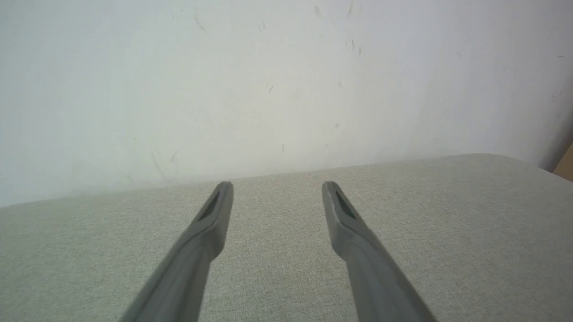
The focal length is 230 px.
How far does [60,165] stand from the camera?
0.424m

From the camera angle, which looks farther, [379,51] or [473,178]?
[379,51]

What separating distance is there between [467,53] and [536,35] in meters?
0.230

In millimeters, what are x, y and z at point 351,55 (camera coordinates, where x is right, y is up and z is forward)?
(132, 214, 462)

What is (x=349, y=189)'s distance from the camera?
0.349 metres

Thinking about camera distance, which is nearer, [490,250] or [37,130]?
[490,250]

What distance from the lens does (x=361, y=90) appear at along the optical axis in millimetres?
505

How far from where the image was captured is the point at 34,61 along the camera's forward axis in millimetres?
338

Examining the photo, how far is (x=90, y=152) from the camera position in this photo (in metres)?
0.427

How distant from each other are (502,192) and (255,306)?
15.87 inches

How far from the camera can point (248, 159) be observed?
51.9 cm

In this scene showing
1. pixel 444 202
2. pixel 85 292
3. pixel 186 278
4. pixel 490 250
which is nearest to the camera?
pixel 186 278

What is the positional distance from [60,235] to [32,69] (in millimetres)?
288

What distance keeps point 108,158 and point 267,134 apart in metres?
0.314

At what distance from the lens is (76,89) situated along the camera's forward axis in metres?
0.373

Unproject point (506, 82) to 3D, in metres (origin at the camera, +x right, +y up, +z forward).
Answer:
(0.597, 0.214, 0.598)

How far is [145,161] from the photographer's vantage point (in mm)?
463

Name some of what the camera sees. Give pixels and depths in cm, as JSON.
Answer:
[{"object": "white wall", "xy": [269, 86], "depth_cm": 45.3}]
